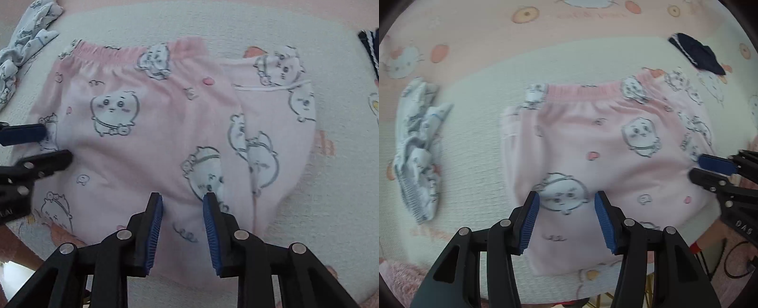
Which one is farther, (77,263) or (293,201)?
(293,201)

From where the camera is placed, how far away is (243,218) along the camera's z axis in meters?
0.12

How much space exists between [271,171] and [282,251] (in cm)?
7.1

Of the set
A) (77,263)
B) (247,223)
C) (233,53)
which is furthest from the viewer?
(233,53)

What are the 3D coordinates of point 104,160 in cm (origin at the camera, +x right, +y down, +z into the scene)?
(-6.4, 0.5, 13.6)

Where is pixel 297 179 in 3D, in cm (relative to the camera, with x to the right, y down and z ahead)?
(8.0, 1.9, 12.7)

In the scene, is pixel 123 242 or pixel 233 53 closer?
pixel 123 242

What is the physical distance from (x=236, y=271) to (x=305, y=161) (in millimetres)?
102

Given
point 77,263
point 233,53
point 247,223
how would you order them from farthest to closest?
point 233,53 > point 247,223 > point 77,263

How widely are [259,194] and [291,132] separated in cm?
5.5

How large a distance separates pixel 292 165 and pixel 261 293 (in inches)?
4.04

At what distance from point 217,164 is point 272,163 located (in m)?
0.04

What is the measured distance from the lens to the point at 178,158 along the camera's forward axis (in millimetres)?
131

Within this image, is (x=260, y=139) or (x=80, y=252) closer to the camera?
(x=80, y=252)

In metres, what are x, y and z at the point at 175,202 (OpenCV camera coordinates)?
(-0.009, 0.031, 0.122)

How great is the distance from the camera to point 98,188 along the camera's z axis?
0.442ft

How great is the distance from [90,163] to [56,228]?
0.244 ft

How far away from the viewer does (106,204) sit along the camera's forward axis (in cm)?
13.1

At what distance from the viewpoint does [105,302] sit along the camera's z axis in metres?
0.04

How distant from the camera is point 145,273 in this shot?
0.215 feet

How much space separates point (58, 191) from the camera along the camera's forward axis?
136 millimetres

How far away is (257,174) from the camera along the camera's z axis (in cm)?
12.9

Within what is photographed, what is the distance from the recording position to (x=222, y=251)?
0.07 metres
